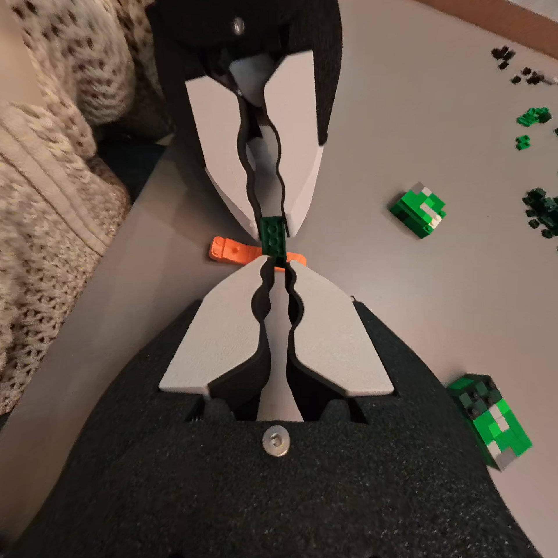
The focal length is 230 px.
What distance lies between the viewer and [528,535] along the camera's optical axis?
6.12 inches

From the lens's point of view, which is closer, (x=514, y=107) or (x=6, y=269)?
(x=6, y=269)

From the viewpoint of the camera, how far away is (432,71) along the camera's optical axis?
0.964ft

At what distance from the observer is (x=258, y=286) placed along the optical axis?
101mm

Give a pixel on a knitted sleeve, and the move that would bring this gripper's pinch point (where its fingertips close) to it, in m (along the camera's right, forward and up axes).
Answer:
(45, 181), offset (-0.129, -0.015, 0.044)

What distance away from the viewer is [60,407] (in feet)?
0.447

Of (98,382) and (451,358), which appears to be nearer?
(98,382)

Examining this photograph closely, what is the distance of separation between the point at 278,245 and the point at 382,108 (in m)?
0.225

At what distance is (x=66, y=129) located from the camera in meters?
0.141

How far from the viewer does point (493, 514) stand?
0.141 ft

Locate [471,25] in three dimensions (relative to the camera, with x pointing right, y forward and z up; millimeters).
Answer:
(282, 343, 371)

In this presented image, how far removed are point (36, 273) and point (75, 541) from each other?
15.8cm

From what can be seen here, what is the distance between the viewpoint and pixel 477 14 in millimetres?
335

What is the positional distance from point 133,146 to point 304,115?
208 millimetres

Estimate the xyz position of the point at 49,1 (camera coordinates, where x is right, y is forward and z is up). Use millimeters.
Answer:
(-122, 124, 148)

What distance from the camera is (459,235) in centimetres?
22.3

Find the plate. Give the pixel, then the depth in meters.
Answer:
(272, 240), 0.156 meters

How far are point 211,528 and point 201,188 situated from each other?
0.658 ft
